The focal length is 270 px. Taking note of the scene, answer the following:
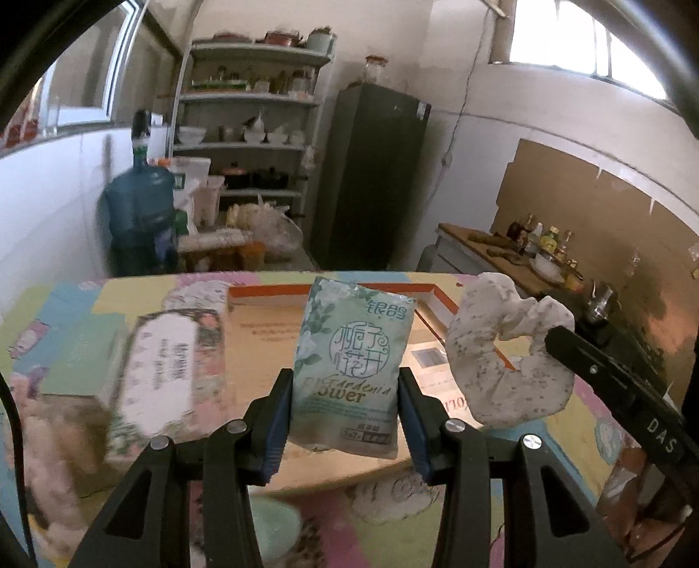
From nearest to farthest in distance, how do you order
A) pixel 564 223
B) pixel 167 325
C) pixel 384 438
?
1. pixel 384 438
2. pixel 167 325
3. pixel 564 223

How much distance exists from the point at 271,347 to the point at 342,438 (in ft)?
0.60

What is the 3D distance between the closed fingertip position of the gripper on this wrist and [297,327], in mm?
179

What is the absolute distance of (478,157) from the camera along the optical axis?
1.43 metres

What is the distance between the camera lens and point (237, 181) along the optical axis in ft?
5.25

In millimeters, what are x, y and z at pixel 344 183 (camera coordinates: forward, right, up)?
(1693, -20, 829)

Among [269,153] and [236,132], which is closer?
[236,132]

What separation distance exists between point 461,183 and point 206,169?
5.202 ft

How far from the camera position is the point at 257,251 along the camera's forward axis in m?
0.90

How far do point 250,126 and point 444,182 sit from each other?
1436 millimetres

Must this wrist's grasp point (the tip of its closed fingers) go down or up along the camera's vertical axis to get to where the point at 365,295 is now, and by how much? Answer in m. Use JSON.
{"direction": "up", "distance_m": 0.039}

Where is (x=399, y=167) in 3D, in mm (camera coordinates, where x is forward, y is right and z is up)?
(1719, 376, 991)

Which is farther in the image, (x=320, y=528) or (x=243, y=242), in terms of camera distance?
(x=243, y=242)

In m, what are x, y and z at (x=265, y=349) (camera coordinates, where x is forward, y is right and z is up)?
(0.264, -0.083, -0.046)

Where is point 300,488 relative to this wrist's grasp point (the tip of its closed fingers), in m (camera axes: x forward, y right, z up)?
(0.008, -0.029, -0.080)

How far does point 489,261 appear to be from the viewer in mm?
907

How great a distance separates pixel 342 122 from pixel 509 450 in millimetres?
2033

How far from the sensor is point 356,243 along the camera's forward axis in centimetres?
200.1

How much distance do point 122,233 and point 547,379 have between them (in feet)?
3.44

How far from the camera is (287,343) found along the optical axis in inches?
10.92

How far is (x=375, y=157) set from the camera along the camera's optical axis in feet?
5.34

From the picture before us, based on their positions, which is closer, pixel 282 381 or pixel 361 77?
pixel 282 381

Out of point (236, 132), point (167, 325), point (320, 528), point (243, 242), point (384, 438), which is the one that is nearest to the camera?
point (384, 438)

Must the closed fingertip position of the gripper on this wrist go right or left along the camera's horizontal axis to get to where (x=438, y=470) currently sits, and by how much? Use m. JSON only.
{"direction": "right", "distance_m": 0.026}

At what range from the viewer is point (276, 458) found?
0.08 metres

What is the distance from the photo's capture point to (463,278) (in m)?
0.54

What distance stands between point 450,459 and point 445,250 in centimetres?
122.4
